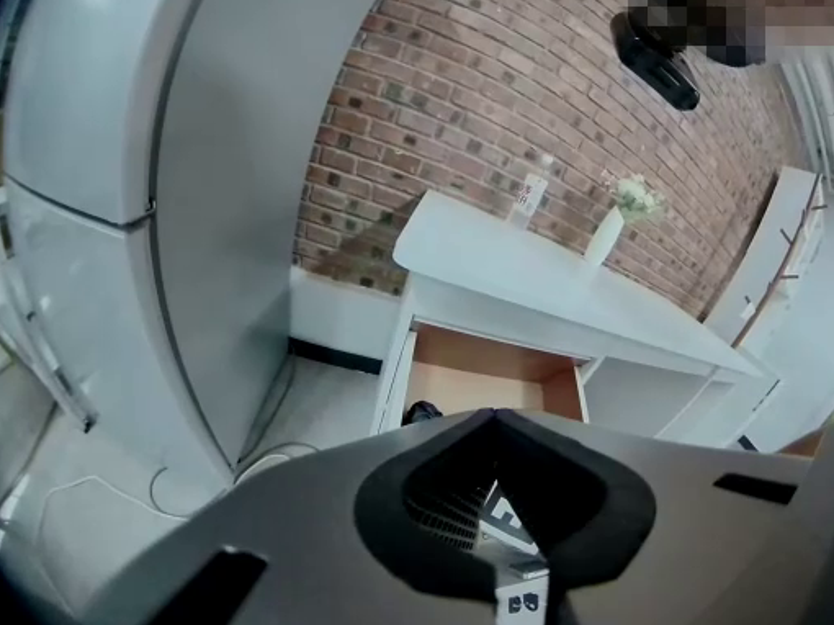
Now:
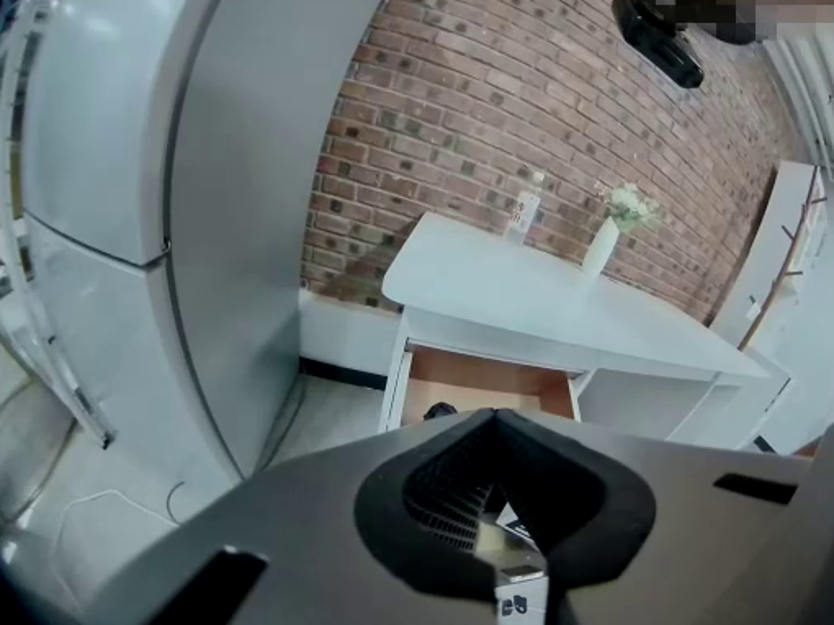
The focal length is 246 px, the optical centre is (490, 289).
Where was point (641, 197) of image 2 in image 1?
[647, 189]
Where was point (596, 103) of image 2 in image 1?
[607, 91]
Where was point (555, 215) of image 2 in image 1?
[560, 201]
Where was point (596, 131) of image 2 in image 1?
[605, 119]
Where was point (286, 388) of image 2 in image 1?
[275, 370]
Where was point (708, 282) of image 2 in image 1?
[704, 280]
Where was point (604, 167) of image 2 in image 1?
[611, 157]
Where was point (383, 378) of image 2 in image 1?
[377, 362]
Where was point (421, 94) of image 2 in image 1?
[430, 67]
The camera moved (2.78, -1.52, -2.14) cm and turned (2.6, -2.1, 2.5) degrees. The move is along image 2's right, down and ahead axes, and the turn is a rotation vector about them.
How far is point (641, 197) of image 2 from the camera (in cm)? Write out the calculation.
Same point in image 1: (647, 189)
Lens distortion: too large to triangulate
Depth ~ 86.7 cm
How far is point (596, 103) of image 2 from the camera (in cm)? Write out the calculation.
Same point in image 1: (607, 91)
Lens distortion: too large to triangulate
Depth ~ 68.7 cm
